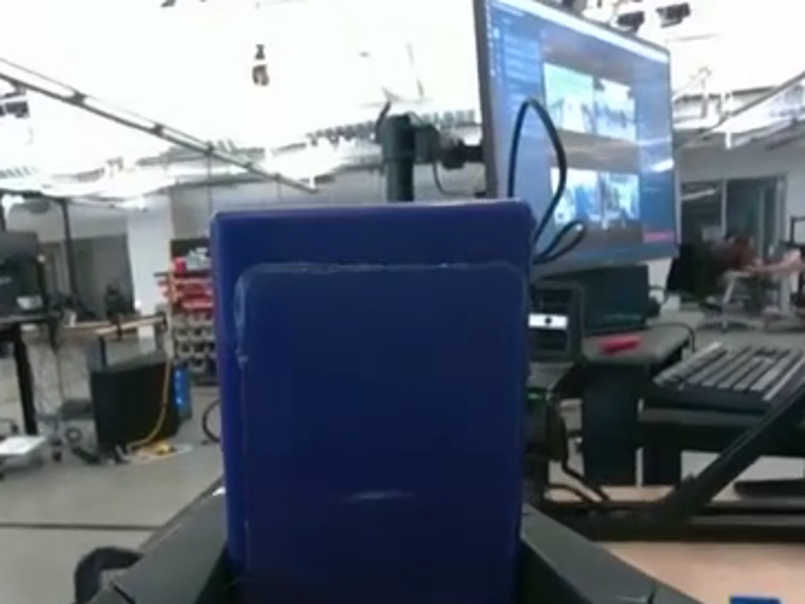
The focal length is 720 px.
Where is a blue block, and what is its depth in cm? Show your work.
Location: (372, 321)
Endpoints: (225, 468), (519, 454)
Apparent size = sqrt((519 - 225)**2 + (468 - 454)**2) = 294 px
Real size ~ 3.4 cm
Distance from the camera = focal length * real size / apparent size = 720 * 3.4 / 294 = 8.3 cm
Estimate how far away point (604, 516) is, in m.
0.729
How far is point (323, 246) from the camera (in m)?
0.078
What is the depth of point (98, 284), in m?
5.378
